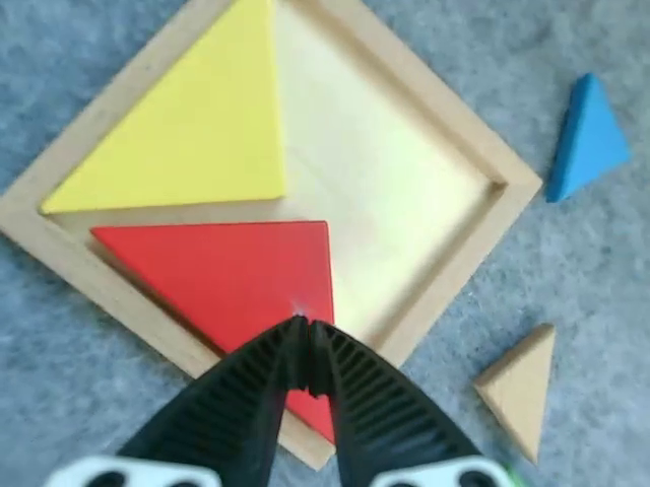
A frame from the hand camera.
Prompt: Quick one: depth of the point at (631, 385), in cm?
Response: From the lens, the point at (631, 385) is about 17.4cm away.

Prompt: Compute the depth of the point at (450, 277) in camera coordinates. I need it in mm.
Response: From the lens, the point at (450, 277) is about 150mm away.

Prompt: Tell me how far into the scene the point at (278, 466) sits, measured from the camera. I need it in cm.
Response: Measured from the camera, the point at (278, 466) is 14.6cm away.

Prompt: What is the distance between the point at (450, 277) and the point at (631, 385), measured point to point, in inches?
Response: The vector from the point at (450, 277) to the point at (631, 385) has a length of 3.5in.

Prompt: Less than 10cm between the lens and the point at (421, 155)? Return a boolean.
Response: false

